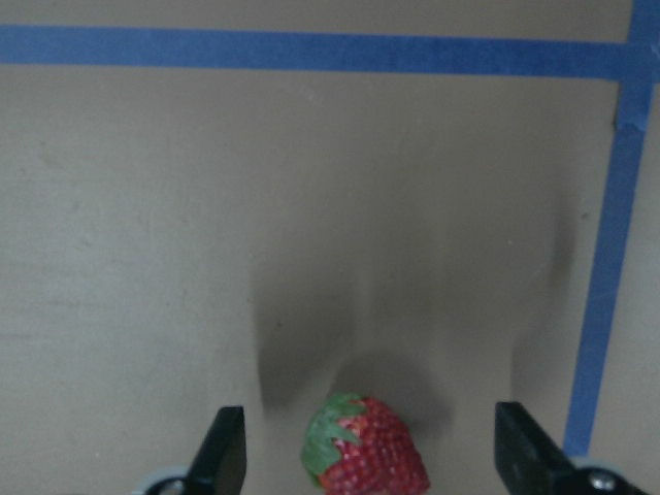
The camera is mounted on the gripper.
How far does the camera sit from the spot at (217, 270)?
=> The depth is 0.147 m.
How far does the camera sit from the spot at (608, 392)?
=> The depth is 0.165 m.
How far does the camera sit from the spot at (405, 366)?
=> The depth is 0.158 m.
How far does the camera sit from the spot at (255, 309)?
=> The depth is 0.150 m.
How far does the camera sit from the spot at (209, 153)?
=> The depth is 0.138 m.
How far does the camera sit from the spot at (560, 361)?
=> The depth is 0.161 m.
